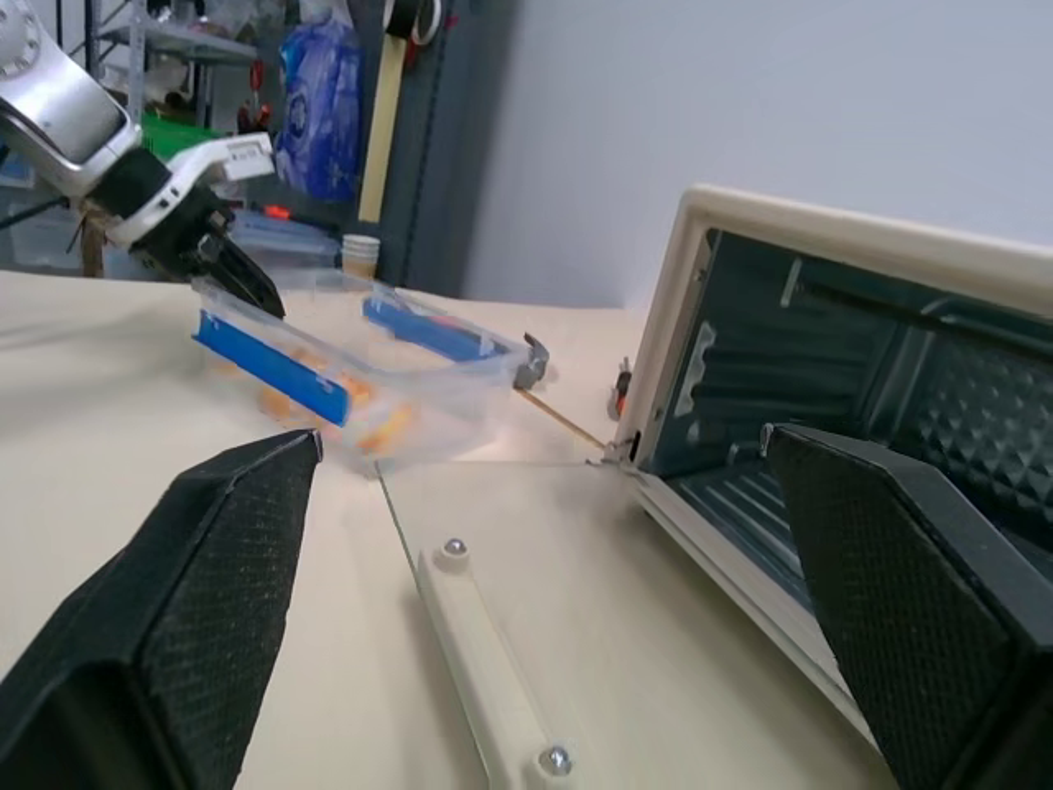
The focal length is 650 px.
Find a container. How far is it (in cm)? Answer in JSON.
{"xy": [400, 382], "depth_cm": 36.2}
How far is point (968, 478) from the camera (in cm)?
41.4
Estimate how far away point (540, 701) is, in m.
0.23
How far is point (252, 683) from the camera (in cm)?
7.3
